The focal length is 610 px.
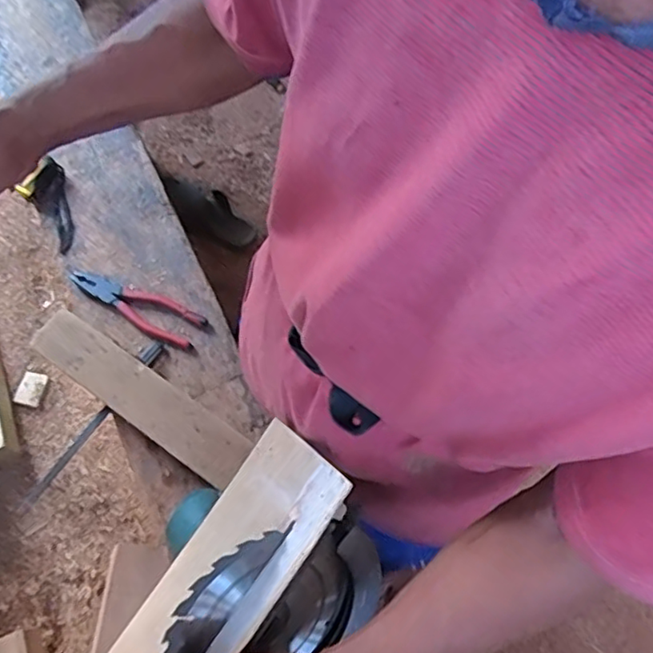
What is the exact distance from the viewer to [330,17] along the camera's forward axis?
0.882ft

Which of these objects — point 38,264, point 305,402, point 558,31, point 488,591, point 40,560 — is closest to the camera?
point 558,31

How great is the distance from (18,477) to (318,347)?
0.644 m

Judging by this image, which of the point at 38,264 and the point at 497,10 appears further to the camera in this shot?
the point at 38,264

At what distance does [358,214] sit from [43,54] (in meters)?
0.870

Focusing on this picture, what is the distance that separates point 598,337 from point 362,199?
142 millimetres

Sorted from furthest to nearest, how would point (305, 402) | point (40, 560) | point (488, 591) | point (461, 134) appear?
point (40, 560) → point (305, 402) → point (488, 591) → point (461, 134)

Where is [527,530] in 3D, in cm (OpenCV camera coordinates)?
(13.5, 13.7, 40.9)

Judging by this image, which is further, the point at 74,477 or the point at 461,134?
the point at 74,477

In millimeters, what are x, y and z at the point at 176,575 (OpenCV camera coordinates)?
(-137, 227, 555)

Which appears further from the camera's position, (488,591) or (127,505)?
(127,505)

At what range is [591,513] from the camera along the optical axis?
1.127 feet

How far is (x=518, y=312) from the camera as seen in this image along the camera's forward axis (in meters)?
0.273

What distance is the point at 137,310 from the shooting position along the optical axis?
2.629 feet

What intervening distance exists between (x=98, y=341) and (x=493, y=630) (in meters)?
0.549

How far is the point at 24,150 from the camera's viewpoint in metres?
0.482

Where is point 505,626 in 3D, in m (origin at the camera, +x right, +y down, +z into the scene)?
(0.117, 0.197, 0.400)

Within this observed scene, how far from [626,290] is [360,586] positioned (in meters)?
0.403

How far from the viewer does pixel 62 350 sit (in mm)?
733

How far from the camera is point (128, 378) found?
0.731 m

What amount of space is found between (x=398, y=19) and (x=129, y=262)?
0.664m

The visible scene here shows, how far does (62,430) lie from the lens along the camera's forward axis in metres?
0.889

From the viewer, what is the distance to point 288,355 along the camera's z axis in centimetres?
50.0
